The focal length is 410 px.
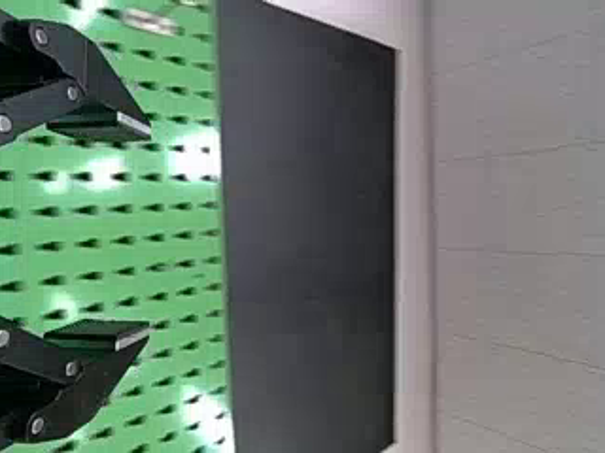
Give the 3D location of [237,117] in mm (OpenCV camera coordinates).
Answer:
(-134, -225, 852)

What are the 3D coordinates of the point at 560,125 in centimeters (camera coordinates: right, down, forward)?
(70.1, -27.5, 107.0)

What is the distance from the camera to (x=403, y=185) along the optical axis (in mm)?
1278

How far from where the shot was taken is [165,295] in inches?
27.71

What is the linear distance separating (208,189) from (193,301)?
202 mm

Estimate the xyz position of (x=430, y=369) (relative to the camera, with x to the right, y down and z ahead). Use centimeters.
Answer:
(45.0, 50.2, 140.7)

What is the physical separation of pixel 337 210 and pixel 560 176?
24.61 inches

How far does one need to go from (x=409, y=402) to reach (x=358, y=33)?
1.15m

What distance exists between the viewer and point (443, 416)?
4.638 feet

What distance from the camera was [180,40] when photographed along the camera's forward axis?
708 mm

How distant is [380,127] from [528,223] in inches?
20.24

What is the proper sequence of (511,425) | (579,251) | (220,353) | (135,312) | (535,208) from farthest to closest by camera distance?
(511,425)
(535,208)
(579,251)
(220,353)
(135,312)

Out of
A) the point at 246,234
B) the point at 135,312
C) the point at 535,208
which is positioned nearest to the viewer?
the point at 135,312

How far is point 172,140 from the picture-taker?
70.4cm

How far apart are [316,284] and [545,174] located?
0.71 meters

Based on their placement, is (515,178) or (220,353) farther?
(515,178)

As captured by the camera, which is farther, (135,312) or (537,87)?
(537,87)

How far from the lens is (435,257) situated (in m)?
1.39

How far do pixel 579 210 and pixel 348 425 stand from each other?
0.86 metres

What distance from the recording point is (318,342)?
1031 millimetres

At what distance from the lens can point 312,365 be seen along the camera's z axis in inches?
40.30

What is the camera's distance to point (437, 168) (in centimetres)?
136.0
